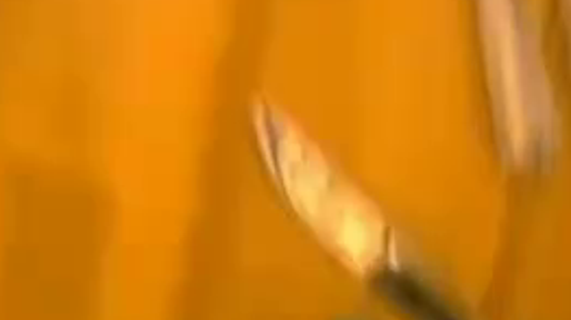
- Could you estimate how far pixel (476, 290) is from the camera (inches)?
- 9.4 in or so.
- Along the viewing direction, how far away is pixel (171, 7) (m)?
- Around 0.270 m.
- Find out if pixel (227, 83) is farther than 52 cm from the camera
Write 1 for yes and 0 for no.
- 0
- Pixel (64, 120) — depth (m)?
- About 0.270 m from the camera.
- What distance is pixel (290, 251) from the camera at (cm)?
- Approximately 25.0 cm.
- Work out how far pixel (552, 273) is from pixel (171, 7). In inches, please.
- About 6.5 in.
